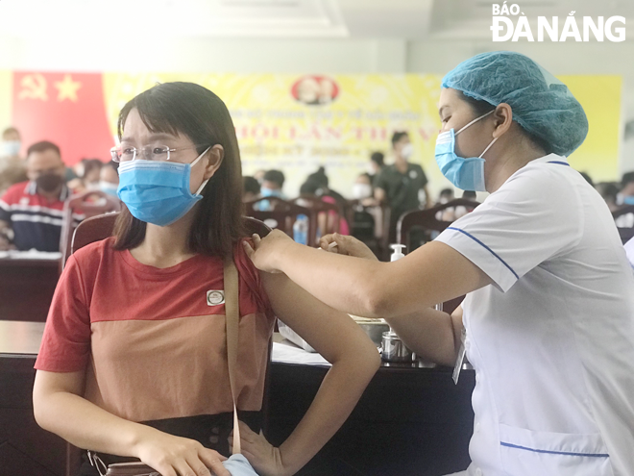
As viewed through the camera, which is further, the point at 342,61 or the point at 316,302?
the point at 342,61

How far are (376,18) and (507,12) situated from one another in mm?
1475

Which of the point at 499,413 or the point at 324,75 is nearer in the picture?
the point at 499,413

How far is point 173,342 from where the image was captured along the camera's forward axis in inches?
41.3

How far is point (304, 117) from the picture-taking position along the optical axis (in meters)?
7.39

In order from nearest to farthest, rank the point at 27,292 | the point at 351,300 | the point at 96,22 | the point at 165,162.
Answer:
the point at 351,300 → the point at 165,162 → the point at 27,292 → the point at 96,22

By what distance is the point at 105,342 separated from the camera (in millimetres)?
1055

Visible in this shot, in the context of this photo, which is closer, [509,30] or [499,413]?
[499,413]

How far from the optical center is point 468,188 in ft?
4.04

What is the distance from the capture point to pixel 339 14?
6.91 m

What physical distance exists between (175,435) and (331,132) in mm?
6576

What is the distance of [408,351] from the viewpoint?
1.31 metres

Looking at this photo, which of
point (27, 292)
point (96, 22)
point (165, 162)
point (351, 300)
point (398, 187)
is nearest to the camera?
point (351, 300)

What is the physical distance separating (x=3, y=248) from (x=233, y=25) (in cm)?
460

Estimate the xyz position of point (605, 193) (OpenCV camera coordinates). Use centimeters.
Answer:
(288, -44, 611)

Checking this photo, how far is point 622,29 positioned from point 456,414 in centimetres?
764

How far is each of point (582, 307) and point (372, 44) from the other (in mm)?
7291

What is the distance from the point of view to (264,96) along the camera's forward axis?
24.4 ft

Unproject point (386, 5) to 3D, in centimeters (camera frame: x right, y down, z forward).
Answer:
(72, -242, 639)

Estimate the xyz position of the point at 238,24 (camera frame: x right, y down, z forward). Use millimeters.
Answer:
(-977, -2660, 7656)

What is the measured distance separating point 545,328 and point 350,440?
1.92 feet

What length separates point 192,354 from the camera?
3.43 ft

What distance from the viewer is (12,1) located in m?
7.24
